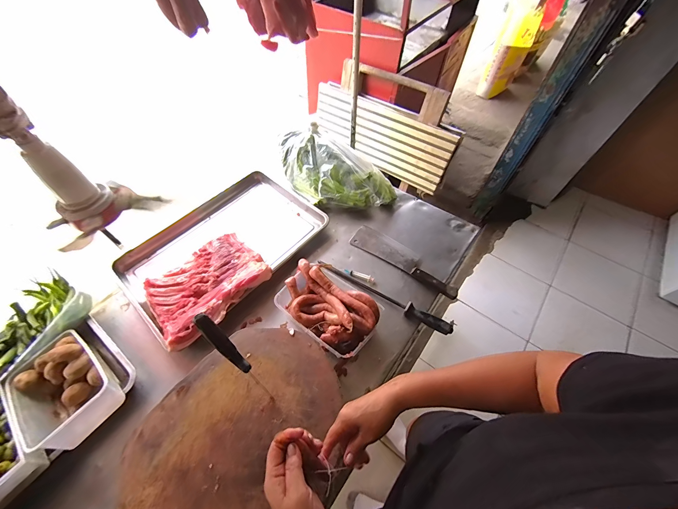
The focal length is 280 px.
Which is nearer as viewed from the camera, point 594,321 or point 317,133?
point 317,133

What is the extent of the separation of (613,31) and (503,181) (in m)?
0.677

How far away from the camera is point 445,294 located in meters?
0.788

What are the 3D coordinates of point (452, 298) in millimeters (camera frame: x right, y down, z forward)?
(313, 121, 786)

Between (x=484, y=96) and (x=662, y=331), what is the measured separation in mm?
1895

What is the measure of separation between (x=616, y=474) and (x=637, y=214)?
2.183m

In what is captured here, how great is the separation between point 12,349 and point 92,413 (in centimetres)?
27.2

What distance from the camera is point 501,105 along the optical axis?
217.1 centimetres

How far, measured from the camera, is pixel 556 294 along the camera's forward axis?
1.510 m

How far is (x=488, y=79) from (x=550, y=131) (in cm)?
105.0

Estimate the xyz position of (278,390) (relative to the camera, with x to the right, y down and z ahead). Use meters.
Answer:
(-0.129, 0.289, 0.604)

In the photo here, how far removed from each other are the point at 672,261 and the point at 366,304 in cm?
172.4

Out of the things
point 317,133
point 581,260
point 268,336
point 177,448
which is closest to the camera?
point 177,448

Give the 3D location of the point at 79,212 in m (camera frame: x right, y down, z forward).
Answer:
(-0.411, -0.066, 0.451)

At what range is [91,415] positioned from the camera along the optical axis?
1.917ft

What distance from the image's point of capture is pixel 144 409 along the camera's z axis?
0.661m

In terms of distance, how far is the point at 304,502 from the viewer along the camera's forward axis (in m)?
0.325

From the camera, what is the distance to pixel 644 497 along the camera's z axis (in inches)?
6.40

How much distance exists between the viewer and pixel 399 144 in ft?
4.689

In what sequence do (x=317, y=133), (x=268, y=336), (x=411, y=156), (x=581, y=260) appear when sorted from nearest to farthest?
(x=268, y=336) → (x=317, y=133) → (x=411, y=156) → (x=581, y=260)

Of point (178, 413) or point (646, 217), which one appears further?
point (646, 217)

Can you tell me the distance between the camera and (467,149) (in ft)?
6.517

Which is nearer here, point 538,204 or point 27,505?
point 27,505
